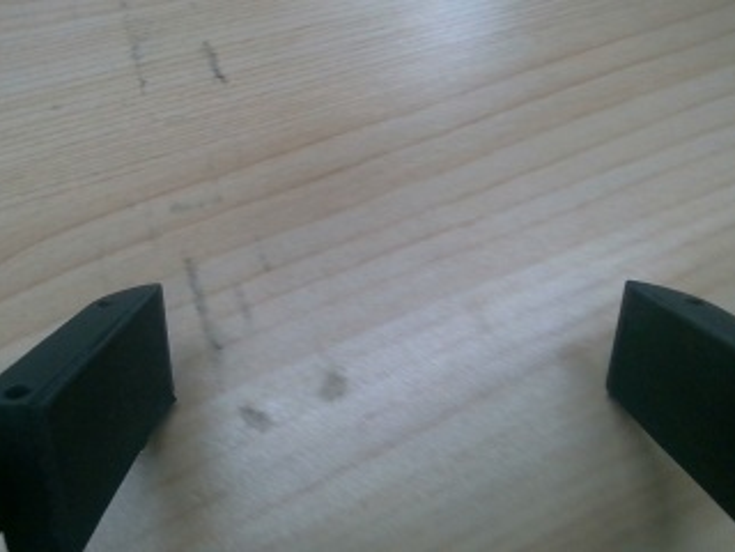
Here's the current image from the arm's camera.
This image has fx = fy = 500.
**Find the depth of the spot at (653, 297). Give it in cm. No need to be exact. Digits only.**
8

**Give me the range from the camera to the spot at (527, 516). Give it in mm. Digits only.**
90

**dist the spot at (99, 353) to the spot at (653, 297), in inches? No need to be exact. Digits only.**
3

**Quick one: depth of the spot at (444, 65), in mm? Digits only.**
144

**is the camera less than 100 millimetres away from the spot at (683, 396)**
Yes.

